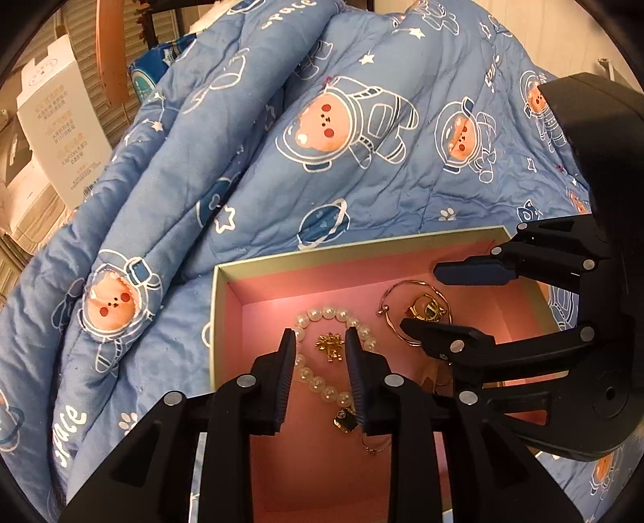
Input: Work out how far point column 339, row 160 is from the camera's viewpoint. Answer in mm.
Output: 170
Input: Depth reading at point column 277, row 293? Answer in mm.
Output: 164
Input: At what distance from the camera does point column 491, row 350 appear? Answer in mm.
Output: 80
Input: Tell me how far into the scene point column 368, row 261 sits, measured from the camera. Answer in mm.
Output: 151
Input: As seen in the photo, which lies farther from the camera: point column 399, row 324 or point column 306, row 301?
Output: point column 306, row 301
